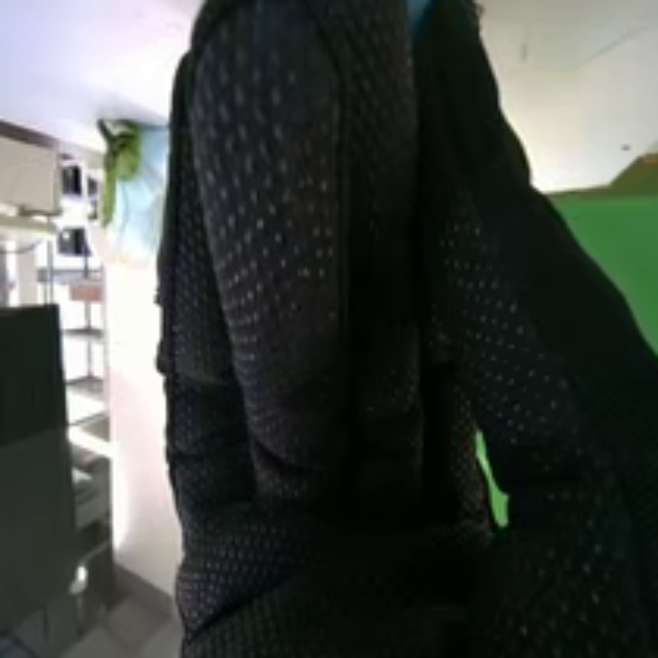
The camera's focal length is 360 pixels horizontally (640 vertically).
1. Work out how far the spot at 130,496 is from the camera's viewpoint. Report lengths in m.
3.301 metres
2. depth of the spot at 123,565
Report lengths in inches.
132.8 inches
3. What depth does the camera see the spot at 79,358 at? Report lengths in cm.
429.4 centimetres
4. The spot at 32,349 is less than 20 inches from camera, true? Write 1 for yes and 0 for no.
0
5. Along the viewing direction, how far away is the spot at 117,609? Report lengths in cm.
324.4 centimetres
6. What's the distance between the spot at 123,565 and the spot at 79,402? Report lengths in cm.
162.3 centimetres
